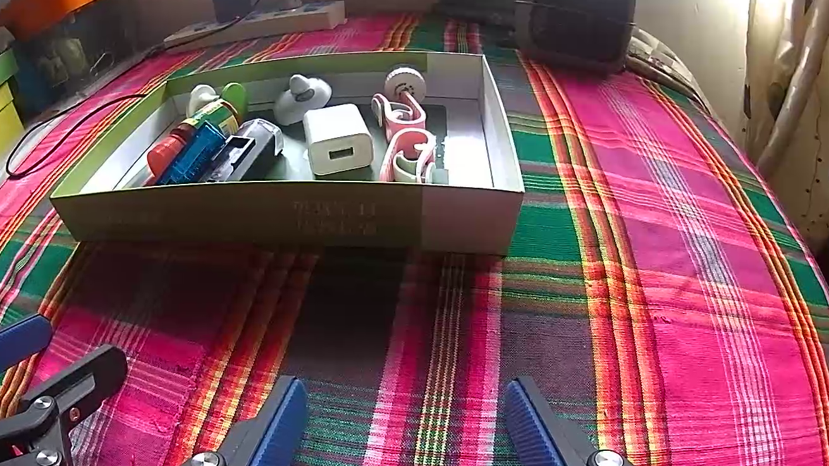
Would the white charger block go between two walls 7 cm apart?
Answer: yes
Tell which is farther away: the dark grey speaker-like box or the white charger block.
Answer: dark grey speaker-like box
